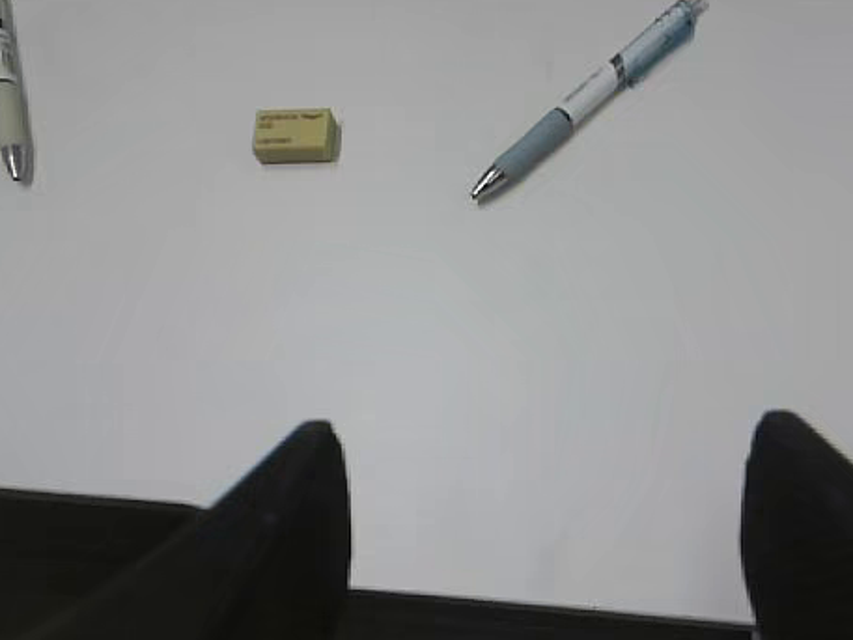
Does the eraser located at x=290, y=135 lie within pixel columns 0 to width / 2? yes
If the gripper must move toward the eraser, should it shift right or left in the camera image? left
